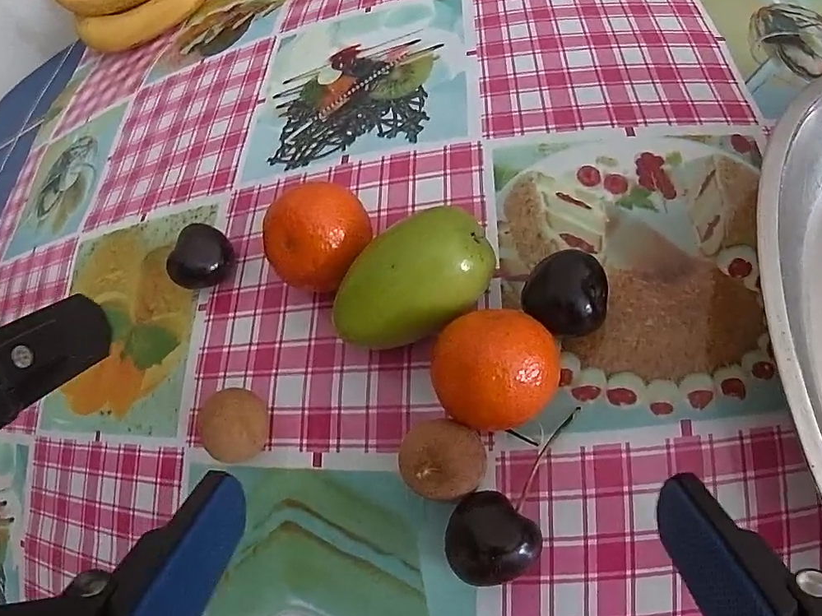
Q1. If this photo were flipped vertically, which side would the dark stemmed cherry at pixel (200, 261) be on, right or left?
A: left
B: right
A1. A: left

Q2. If you traced a finger across the picture starting from its left side, would it hit the dark stemmed cherry at pixel (200, 261) after the small orange at pixel (492, 360)?
A: yes
B: no
A2. B: no

